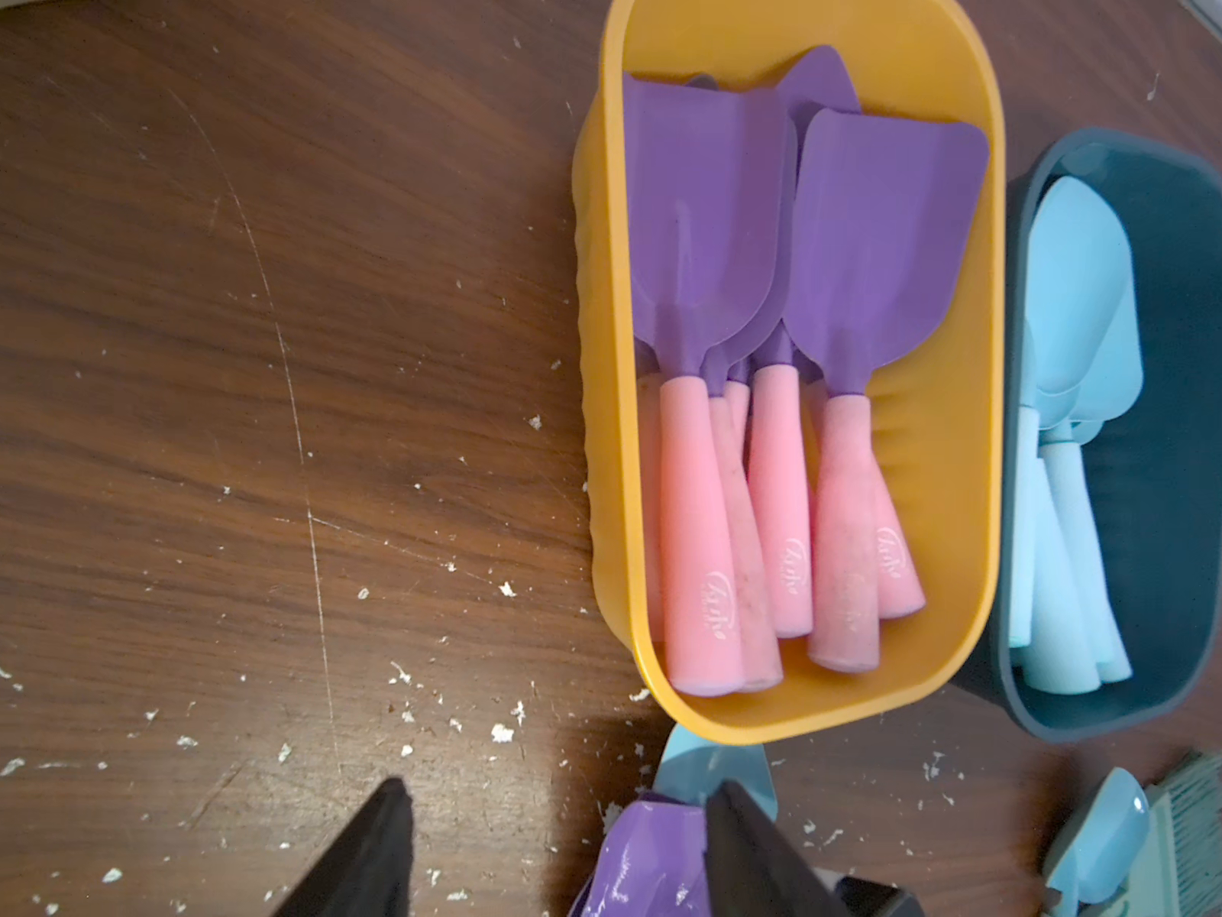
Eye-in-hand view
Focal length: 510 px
- Give the depth of the yellow box located at (913, 49) relative to the camera. [centimeters] Return JSON.
- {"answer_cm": 20}
- For this photo, is the pink handle located at (703, 632) or the purple shovel located at (892, 176) closer to the camera? Return JSON.
- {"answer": "pink handle"}
